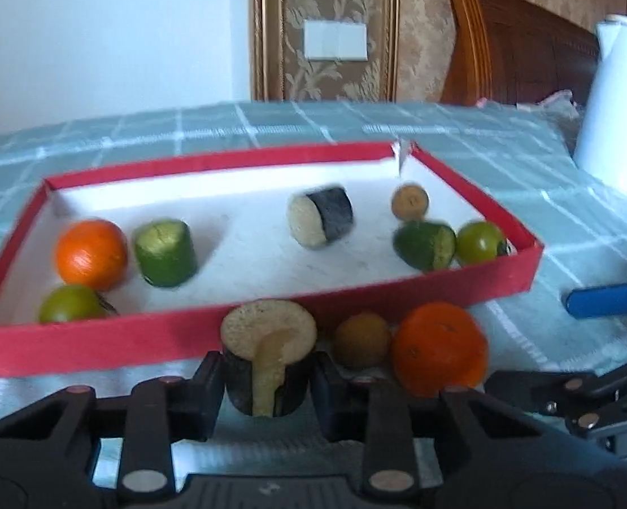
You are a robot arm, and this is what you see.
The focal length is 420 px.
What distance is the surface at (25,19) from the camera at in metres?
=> 0.585
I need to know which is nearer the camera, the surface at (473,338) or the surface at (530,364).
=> surface at (473,338)
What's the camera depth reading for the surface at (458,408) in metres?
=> 0.085
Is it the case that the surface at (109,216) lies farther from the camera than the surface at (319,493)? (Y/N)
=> Y
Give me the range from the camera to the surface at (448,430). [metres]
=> 0.083
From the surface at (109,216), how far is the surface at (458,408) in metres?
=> 0.288
